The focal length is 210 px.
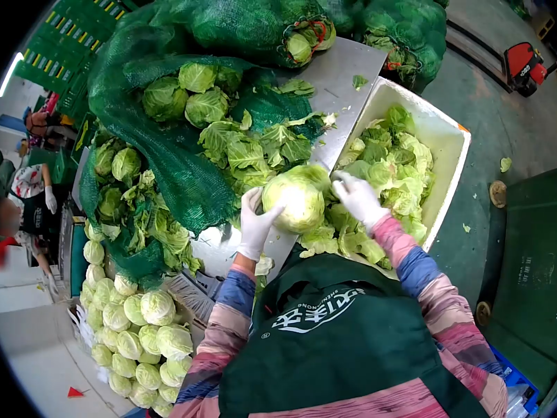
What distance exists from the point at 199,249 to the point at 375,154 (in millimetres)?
635

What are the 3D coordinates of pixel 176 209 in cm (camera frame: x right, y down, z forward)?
(-26.4, 0.1, 50.8)

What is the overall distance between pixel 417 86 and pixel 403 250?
945 millimetres

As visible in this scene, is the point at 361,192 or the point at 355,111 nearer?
the point at 361,192

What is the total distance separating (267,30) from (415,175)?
675mm

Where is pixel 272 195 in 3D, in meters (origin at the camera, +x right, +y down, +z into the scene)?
(-0.013, -0.028, 0.451)

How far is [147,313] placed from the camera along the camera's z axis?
0.535 m

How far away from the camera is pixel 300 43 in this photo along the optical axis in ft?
1.581

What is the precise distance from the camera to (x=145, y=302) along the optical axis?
1.797 ft

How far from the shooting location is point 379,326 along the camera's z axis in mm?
185

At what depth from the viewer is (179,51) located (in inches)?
18.99

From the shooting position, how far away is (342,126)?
21.98 inches

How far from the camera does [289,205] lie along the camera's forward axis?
1.452 ft

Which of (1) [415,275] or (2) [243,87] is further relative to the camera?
(2) [243,87]

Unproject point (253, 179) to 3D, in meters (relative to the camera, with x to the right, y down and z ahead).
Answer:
(-0.067, -0.079, 0.565)

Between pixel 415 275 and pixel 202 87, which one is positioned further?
pixel 202 87

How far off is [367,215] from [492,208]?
1533 millimetres

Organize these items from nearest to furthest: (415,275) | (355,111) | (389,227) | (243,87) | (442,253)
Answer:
1. (415,275)
2. (389,227)
3. (355,111)
4. (243,87)
5. (442,253)

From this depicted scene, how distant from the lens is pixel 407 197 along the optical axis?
0.624 m

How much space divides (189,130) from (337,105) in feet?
1.621

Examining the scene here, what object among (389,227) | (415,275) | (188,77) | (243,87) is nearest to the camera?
(415,275)

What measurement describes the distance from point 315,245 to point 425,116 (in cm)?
67.1

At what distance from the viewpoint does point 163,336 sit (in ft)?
1.718
